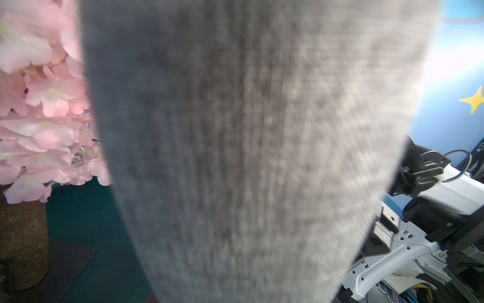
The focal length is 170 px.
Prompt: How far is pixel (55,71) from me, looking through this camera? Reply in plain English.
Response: Roughly 4.9 in from the viewpoint.

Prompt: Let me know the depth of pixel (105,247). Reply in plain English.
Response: Somewhere near 14.7 in.

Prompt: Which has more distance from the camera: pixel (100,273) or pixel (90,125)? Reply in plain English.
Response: Looks like pixel (100,273).

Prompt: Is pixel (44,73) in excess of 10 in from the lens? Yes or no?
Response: no

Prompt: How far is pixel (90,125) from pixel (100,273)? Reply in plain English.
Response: It comes to 12.7 in.

